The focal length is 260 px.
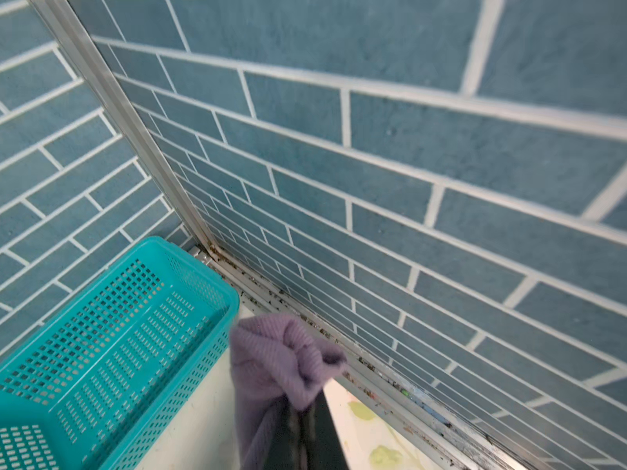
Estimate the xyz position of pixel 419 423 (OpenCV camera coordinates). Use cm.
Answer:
(15.0, 25.1, 37.7)

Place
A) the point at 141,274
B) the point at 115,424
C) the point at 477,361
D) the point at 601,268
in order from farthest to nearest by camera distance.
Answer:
the point at 141,274
the point at 115,424
the point at 477,361
the point at 601,268

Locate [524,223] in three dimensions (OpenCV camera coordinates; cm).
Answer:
(10.9, -0.5, 14.3)

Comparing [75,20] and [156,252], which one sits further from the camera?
[156,252]

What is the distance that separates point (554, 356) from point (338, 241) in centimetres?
17.9

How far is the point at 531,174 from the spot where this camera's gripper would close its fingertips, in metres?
0.136

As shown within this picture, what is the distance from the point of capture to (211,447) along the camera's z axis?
0.366m

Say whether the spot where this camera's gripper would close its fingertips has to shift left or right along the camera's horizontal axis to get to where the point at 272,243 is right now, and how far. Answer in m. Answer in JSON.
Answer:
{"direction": "left", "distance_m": 0.056}

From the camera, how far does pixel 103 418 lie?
15.78 inches

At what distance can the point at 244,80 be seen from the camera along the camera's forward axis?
20.2 cm

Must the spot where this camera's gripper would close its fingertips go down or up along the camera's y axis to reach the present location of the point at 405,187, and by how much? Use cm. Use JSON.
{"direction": "up", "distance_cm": 8.2}

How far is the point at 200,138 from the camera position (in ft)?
1.035

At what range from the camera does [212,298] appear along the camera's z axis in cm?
45.7

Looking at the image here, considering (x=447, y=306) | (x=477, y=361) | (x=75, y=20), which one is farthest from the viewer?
(x=75, y=20)

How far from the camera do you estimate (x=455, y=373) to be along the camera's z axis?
30.3 cm

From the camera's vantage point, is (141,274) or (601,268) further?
(141,274)

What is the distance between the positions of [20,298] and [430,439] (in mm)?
646

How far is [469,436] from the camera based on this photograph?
1.259 feet

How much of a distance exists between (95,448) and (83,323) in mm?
183

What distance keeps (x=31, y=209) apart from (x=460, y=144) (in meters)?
0.528

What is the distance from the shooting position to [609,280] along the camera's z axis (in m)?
0.136

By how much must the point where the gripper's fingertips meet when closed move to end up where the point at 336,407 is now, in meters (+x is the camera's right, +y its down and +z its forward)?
(0.039, 0.184, 0.290)

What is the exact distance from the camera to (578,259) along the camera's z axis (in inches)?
5.47

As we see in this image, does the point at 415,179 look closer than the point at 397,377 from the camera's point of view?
Yes

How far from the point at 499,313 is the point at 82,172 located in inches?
21.60

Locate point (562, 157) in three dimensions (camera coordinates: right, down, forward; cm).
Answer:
(10.2, -3.0, 11.6)

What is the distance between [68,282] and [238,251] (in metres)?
0.301
